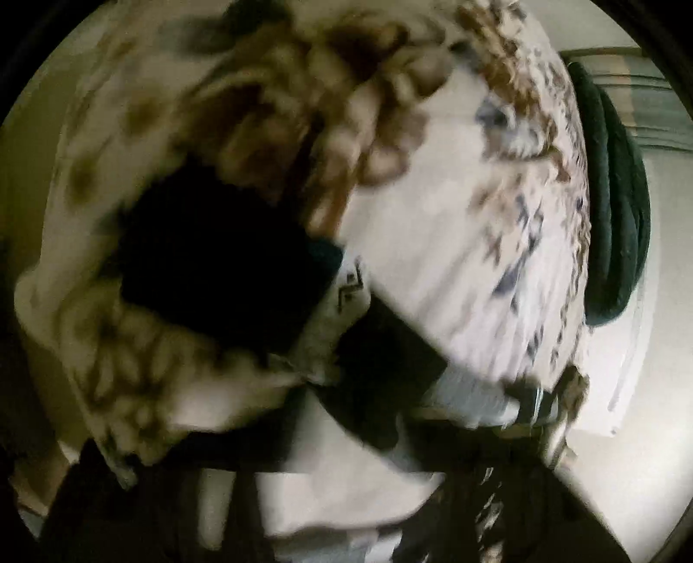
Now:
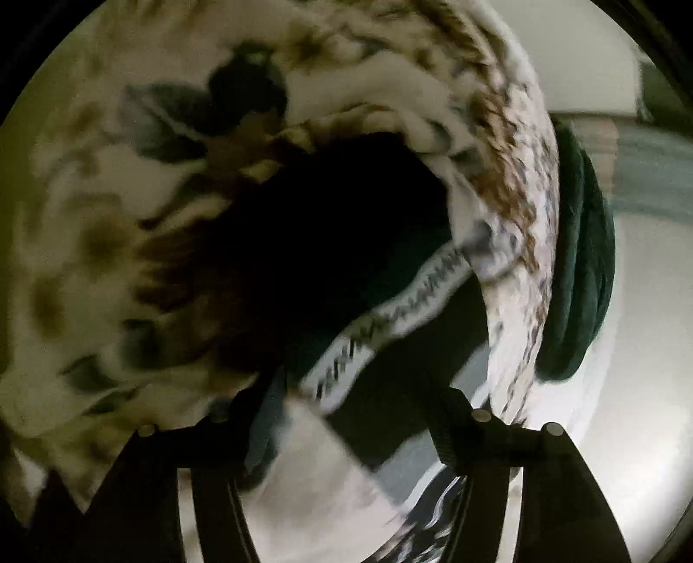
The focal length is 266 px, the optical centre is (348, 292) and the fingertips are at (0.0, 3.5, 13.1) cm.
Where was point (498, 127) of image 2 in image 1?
[493, 38]
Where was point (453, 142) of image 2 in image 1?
[445, 35]
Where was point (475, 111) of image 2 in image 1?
[465, 21]
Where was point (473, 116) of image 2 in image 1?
[464, 25]
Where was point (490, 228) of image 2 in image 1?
[506, 114]
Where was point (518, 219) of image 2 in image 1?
[537, 122]
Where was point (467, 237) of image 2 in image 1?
[481, 108]
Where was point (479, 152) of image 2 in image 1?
[473, 46]
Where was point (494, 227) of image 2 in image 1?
[510, 114]
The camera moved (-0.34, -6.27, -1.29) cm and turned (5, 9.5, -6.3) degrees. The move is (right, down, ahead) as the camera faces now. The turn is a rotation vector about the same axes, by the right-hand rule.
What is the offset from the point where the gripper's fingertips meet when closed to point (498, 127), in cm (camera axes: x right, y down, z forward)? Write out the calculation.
Match in image 1: (493, 38)
Lens distortion: too large to triangulate
Estimated depth ≈ 20.2 cm
Right of the camera ≈ 15.5 cm
Down from the camera ≈ -17.1 cm
Offset = (right, down, depth) − fingertips = (15.5, -17.1, 20.2) − (0.0, 3.5, 13.1) = (15.5, -20.6, 7.1) cm
Between the fingers? no
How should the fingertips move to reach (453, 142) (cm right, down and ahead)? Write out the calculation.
Match in image 1: (445, 35)
Lens distortion: too large to triangulate
Estimated depth ≈ 14.5 cm
Right of the camera ≈ 7.0 cm
Down from the camera ≈ -9.9 cm
Offset = (right, down, depth) − fingertips = (7.0, -9.9, 14.5) − (0.0, 3.5, 13.1) = (7.0, -13.4, 1.4) cm
Between the fingers? no
